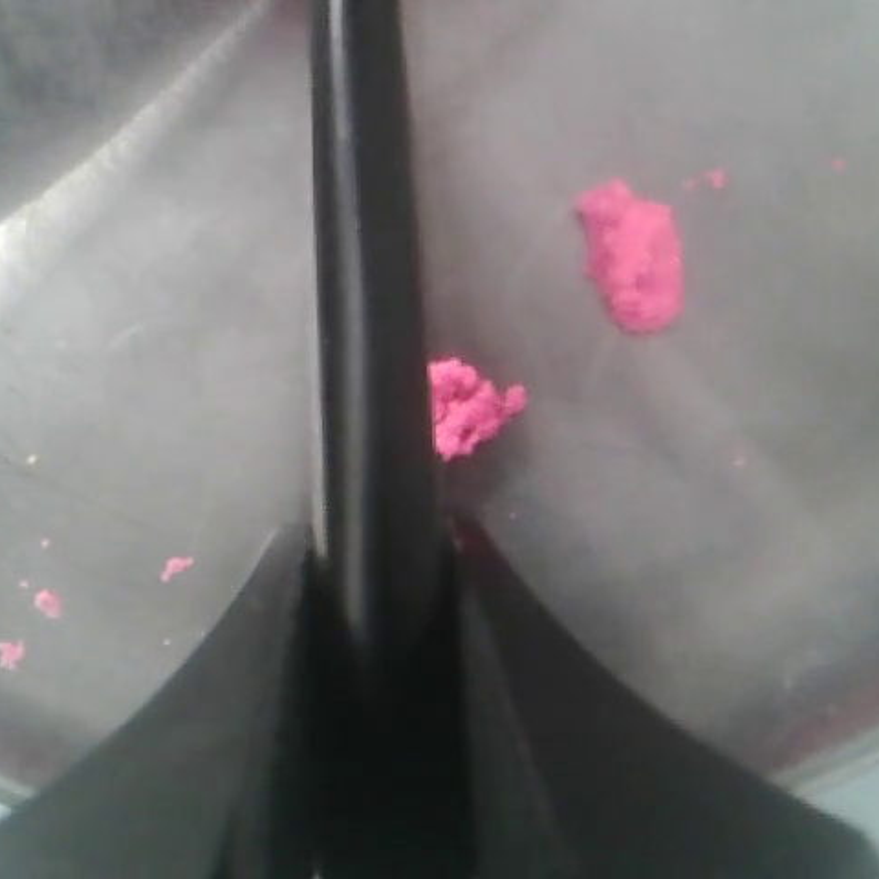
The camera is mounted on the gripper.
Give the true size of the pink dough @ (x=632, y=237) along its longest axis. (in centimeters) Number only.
2.2
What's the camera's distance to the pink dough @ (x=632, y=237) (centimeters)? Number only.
13.4
